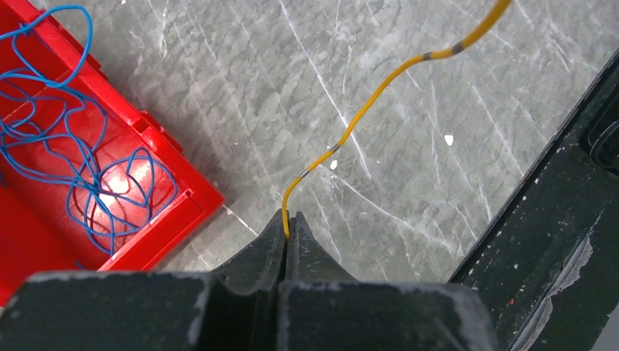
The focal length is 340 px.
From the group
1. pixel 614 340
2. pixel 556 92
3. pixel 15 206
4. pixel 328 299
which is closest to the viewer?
pixel 328 299

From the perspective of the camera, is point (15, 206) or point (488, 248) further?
point (488, 248)

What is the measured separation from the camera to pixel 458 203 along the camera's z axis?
28.7cm

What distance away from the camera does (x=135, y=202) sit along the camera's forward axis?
25.0cm

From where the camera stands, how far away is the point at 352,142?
286 millimetres

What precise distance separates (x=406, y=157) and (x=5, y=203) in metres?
0.303

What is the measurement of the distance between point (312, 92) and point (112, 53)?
6.71 inches

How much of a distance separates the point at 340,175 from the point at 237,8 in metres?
0.173

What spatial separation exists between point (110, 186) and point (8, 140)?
7.9 cm

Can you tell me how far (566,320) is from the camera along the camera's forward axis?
274mm

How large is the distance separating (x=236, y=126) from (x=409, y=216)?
16.2cm

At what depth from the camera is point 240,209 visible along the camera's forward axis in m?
0.265

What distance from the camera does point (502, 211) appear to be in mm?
290

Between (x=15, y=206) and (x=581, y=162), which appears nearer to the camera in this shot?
(x=15, y=206)

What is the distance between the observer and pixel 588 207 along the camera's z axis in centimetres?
29.8

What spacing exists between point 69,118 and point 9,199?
7.1cm

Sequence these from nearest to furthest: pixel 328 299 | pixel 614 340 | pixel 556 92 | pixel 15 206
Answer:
pixel 328 299 → pixel 15 206 → pixel 614 340 → pixel 556 92

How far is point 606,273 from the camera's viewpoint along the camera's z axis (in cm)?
28.6

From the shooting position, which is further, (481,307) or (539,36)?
(539,36)

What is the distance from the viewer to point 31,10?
7.63 inches

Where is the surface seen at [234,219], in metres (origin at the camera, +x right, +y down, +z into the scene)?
(-0.059, 0.035, 0.263)

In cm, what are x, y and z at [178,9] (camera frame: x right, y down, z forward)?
(-11.4, -14.3, 28.8)

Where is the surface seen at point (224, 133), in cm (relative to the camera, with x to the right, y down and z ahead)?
(-7.0, -3.5, 27.4)
